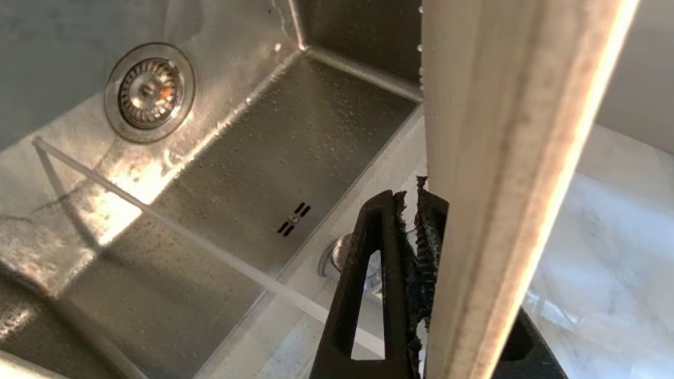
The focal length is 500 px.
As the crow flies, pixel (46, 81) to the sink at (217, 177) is 9 in.
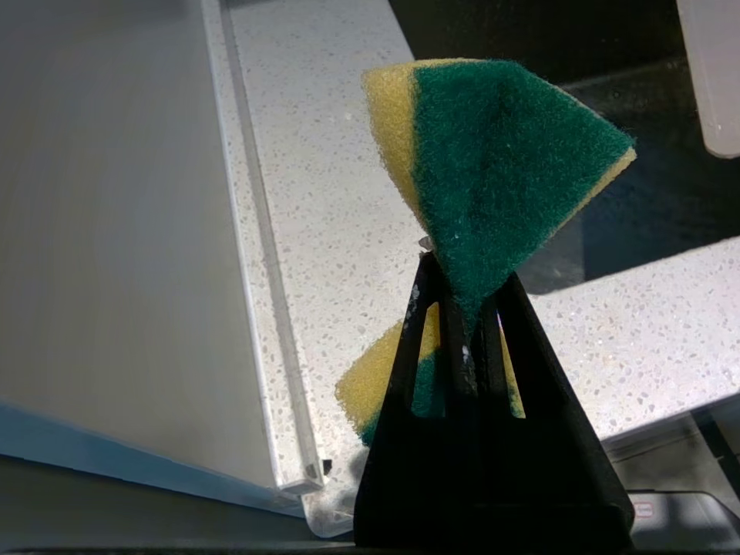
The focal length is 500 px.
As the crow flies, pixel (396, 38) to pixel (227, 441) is 16 in.
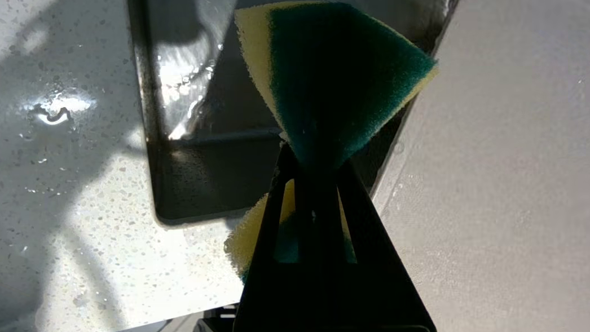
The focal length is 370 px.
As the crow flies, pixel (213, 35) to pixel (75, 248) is 13 in.
